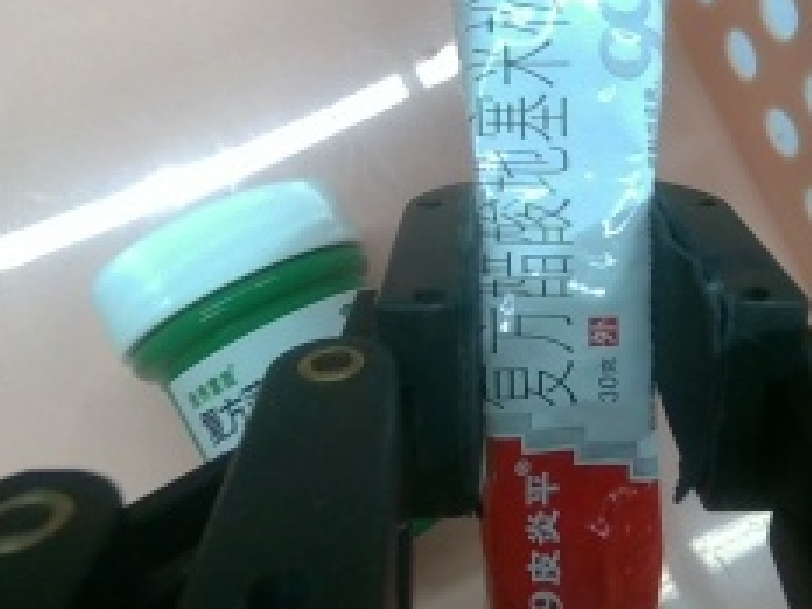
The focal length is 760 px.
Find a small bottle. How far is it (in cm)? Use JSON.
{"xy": [236, 288], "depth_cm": 10.4}
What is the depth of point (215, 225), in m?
0.104
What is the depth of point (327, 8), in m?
0.146
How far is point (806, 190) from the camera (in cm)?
12.9
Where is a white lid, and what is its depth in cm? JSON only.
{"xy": [271, 222], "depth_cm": 10.6}
